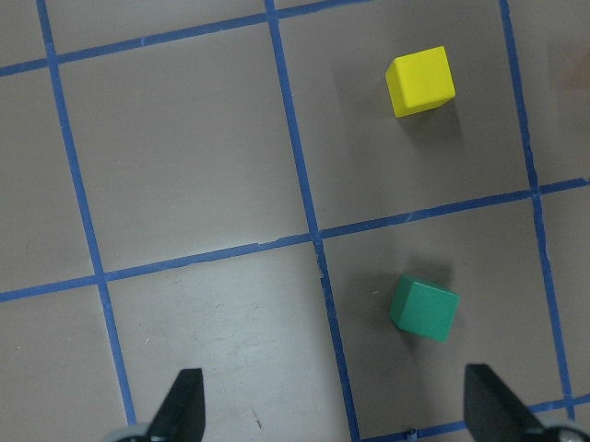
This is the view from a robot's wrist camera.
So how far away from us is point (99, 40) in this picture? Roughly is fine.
45 centimeters

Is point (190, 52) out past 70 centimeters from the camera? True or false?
false

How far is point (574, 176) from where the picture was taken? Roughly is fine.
46 centimeters

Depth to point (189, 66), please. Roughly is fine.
45 centimeters

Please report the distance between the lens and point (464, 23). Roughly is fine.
45 centimeters

